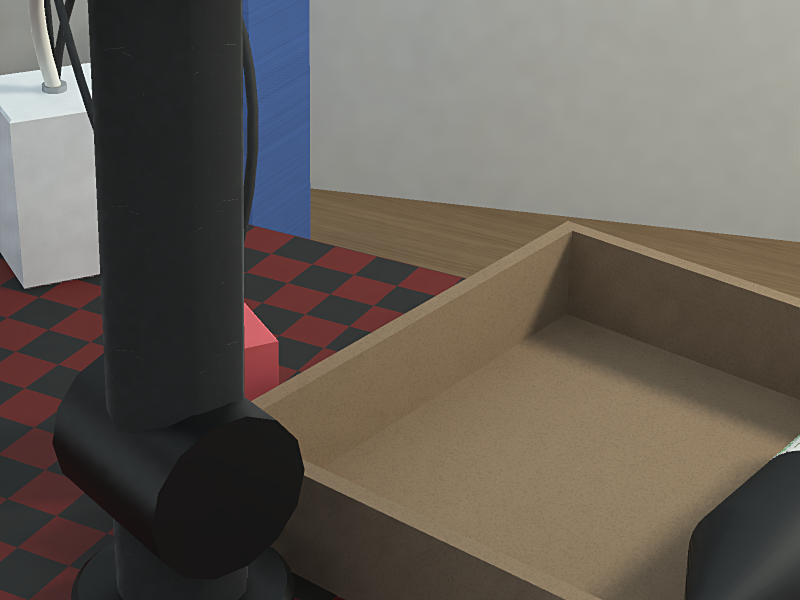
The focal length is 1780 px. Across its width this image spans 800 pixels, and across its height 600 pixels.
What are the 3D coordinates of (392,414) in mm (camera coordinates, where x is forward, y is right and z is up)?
(1236, -5, -80)

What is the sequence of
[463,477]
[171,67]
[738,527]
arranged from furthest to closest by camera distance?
[463,477]
[738,527]
[171,67]

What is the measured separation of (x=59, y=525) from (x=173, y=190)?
34.2 cm

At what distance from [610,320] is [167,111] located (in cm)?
59.1

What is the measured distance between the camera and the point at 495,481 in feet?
3.864

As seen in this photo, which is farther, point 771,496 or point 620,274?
point 620,274

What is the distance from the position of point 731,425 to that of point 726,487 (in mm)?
80

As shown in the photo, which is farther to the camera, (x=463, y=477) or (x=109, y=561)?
(x=463, y=477)

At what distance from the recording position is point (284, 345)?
134.3cm

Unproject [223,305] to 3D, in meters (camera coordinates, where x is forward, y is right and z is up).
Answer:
(0.912, -0.091, -0.003)

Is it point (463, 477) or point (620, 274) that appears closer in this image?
point (463, 477)

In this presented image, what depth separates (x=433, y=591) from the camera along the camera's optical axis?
1.013 metres

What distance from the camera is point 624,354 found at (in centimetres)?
133.4

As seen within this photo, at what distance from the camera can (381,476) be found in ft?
3.872

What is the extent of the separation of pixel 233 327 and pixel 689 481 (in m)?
0.393

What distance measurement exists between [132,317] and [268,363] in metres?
0.250

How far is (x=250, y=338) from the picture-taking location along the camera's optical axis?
114.1 cm

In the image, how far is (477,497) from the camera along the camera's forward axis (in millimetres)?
1160

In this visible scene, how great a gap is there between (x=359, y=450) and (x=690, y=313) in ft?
0.919

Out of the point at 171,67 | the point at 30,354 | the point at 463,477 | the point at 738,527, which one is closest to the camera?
the point at 171,67

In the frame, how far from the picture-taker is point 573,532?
44.38 inches

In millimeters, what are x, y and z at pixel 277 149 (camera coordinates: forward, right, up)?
(3265, -225, 277)

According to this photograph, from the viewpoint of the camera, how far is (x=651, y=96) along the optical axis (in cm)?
346.8
